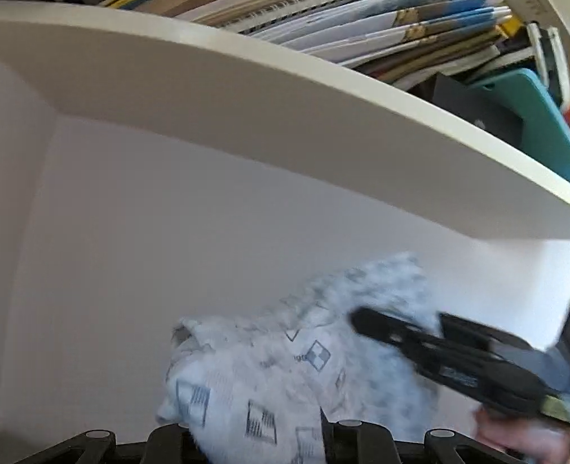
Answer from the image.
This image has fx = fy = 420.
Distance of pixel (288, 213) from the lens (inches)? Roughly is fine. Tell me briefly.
16 in.
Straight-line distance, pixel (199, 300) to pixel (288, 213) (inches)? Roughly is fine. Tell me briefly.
Somewhere around 5 in.
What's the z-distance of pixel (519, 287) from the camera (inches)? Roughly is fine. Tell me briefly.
Approximately 17 in.
